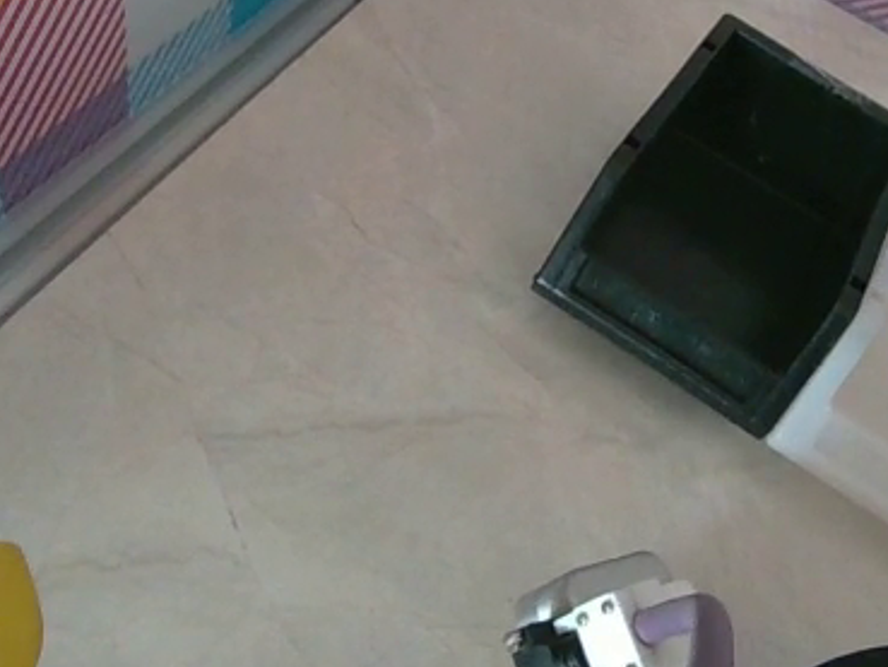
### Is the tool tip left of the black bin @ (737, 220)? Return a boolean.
true

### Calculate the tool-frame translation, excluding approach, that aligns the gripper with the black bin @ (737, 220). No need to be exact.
0.13 m right, then 0.14 m down

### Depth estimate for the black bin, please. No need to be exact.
0.51 m

